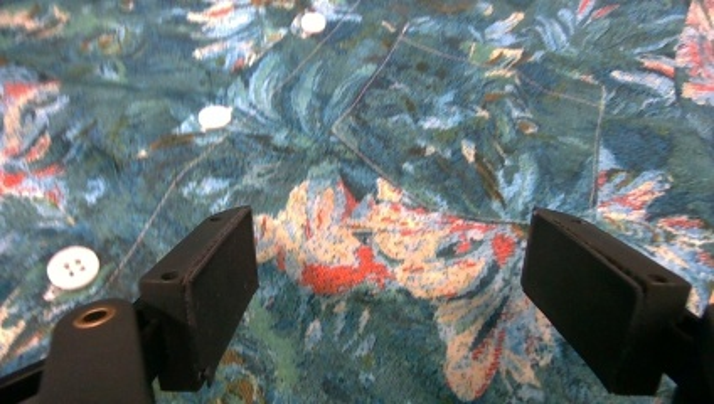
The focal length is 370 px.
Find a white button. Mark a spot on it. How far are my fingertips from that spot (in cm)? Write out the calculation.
Where the fingertips would meet: at (385, 223), depth ≈ 11.2 cm
White button: at (73, 268), depth ≈ 12.1 cm
Ahead = object depth - fingertip depth = 12.1 - 11.2 = 0.9 cm
Right of the fingertips ≈ -10.3 cm
Down from the fingertips ≈ 1.6 cm
Distance = √(ahead² + right² + down²) = √(0.9² + (-10.3)² + 1.6²) = 10.5 cm
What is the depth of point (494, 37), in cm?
19.1
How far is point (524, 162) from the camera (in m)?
0.150
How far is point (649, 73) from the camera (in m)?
0.182
